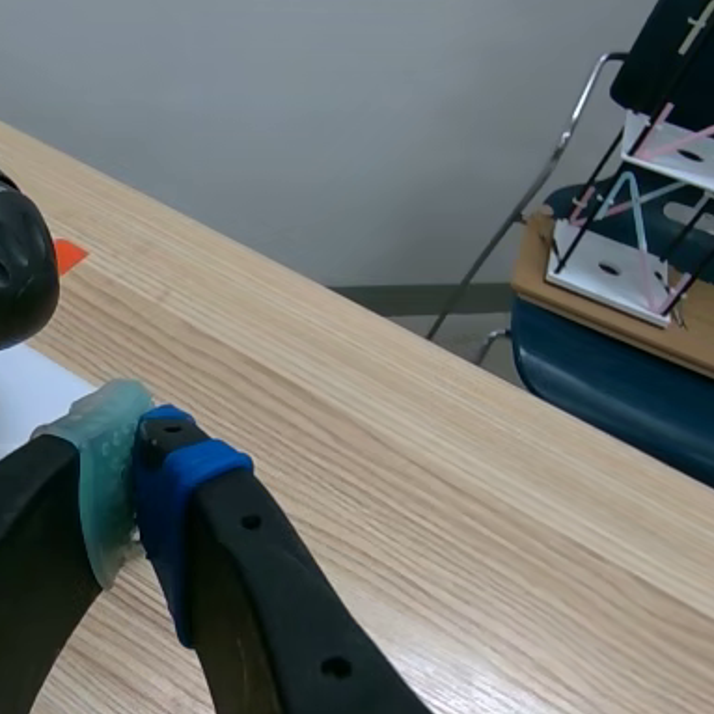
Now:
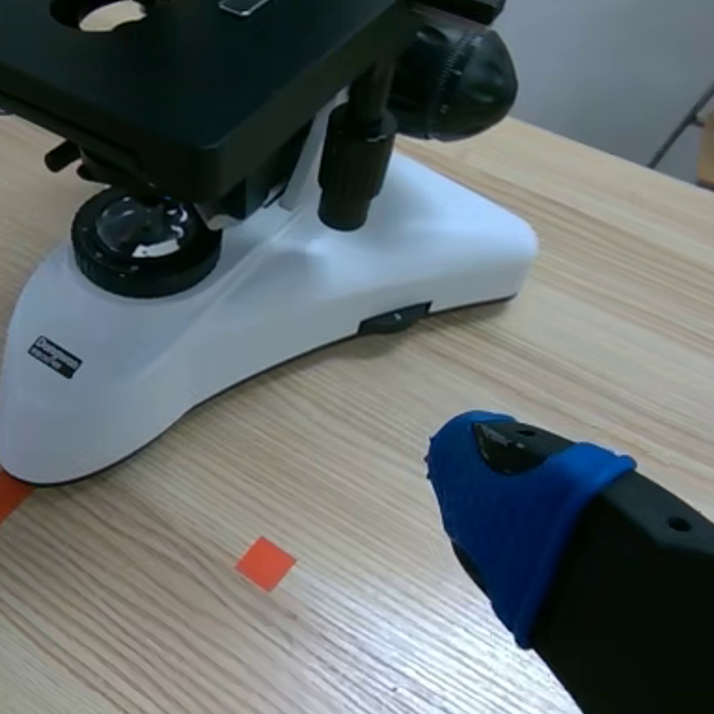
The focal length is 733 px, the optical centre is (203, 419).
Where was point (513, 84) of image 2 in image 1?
[34, 286]
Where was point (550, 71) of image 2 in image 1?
[385, 155]
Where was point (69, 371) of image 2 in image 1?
out of view
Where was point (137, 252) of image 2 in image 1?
out of view
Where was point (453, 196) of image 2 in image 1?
[55, 400]
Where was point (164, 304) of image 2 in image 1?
out of view
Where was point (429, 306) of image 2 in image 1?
hidden
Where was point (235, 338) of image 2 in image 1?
out of view
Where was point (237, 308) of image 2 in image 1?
out of view
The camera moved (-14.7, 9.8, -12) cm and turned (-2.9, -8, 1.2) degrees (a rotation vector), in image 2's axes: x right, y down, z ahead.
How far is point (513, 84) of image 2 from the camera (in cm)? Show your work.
In image 1: (34, 286)
Lens distortion: small
With the camera's turn undone = (34, 286) rotated by (2.9, 8, -1.2) degrees = (135, 253)
Shift in x = 135 - 513 = -378 px
Pixels from centre = 135 - 203 = -68 px
Depth = (focal length * move right - pixels from centre * move ahead) / shift = (733 * (-14.7) - (-68) * (-12)) / (-378) = (-10775.1 - 816) / (-378) = -11591.1 / (-378) = 30.7 cm
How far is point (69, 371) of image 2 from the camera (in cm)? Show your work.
In image 1: out of view, so can't triangulate
Depth by eye: about 30.3 cm
